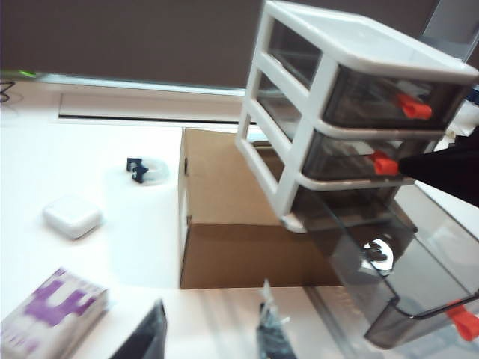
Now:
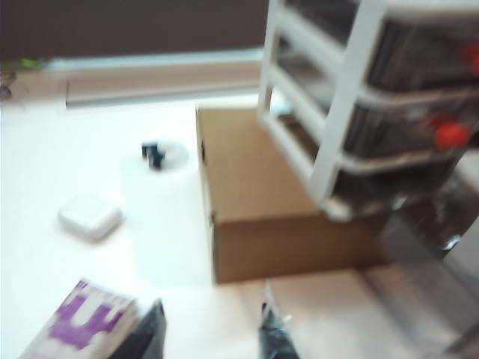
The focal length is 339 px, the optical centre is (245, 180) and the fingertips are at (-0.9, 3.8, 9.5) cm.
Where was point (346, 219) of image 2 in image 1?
[302, 229]
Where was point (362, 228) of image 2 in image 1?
[314, 241]
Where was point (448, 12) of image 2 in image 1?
[387, 65]
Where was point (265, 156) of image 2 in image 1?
[239, 174]
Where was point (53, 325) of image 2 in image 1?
[29, 304]
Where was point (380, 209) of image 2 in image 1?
[331, 226]
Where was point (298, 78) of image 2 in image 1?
[271, 113]
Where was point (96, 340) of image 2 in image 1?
[67, 320]
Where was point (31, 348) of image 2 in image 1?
[7, 321]
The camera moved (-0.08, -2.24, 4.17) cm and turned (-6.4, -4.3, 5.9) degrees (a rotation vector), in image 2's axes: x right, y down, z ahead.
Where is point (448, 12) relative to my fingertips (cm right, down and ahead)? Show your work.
Same point in image 1: (387, 65)
Lens distortion: small
With the camera's turn undone = (387, 65) rotated by (6.4, 4.3, -5.9) degrees = (410, -1)
Parallax in x = 410 − 448 = -38 px
Pixels from centre = 410 − 245 = 165 px
Depth = (focal length × move right − pixels from centre × move ahead) ÷ parallax = (339 × (-0.08) − 165 × 4.17) ÷ (-38) = (-27.12 − 688.05) ÷ (-38) = -715.17 ÷ (-38) = 18.8 cm
Right of the camera = (x − centre x) × depth ÷ focal length = (448 − 245) × 18.8 ÷ 339 = 11.3 cm
Down from the camera = (y − centre y) × depth ÷ focal length = (12 − 180) × 18.8 ÷ 339 = -9.3 cm
From the fingertips = (right, down, depth) − fingertips = (11.3, -9.3, 18.8) − (-0.9, 3.8, 9.5) = (12.2, -13.1, 9.3) cm
If I closed now, would that point be between the fingertips? no
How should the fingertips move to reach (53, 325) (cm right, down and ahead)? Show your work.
Same point in image 1: (29, 304)
Lens distortion: small
With the camera's turn undone = (29, 304) rotated by (6.4, 4.3, -5.9) degrees = (81, 277)
Parallax in y = 277 − 325 = -48 px
Pixels from centre = 277 − 180 = 97 px
Depth = (focal length × move down − pixels from centre × move ahead) ÷ parallax = (339 × (-2.24) − 97 × 4.17) ÷ (-48) = (-759.36 − 404.49) ÷ (-48) = -1163.85 ÷ (-48) = 24.2 cm
Right of the camera = (x − centre x) × depth ÷ focal length = (53 − 245) × 24.2 ÷ 339 = -13.7 cm
Down from the camera = (y − centre y) × depth ÷ focal length = (325 − 180) × 24.2 ÷ 339 = 10.4 cm
From the fingertips = (right, down, depth) − fingertips = (-13.7, 10.4, 24.2) − (-0.9, 3.8, 9.5) = (-12.8, 6.6, 14.7) cm
If I closed now, would that point be between the fingertips? no
